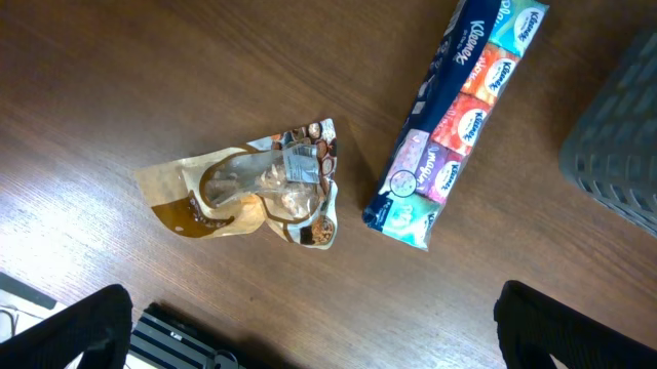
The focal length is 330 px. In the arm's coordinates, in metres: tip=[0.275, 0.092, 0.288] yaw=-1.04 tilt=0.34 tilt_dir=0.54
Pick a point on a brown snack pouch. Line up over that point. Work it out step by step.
Brown snack pouch: pixel (252, 183)
Going straight down, the gripper lands at: (329, 190)
Error right in the image ~ -0.085 m
Error up in the image ~ 0.003 m
Image right, in the arm's axes = (cos(yaw), sin(yaw)) = (cos(-1.04), sin(-1.04)) = (0.506, -0.862)
Image up, in the arm's axes = (-sin(yaw), cos(yaw)) = (0.862, 0.506)
Move = error right * image right + error up * image up = -0.085 * (0.506, -0.862) + 0.003 * (0.862, 0.506) = (-0.040, 0.075) m
Goal = tip + move = (0.275, 0.092) + (-0.040, 0.075) = (0.235, 0.167) m
Distance to move = sqrt((-0.040)**2 + 0.075**2) = 0.085 m
Lined up already (within 0.02 m)? 0.085 >= 0.02, so no
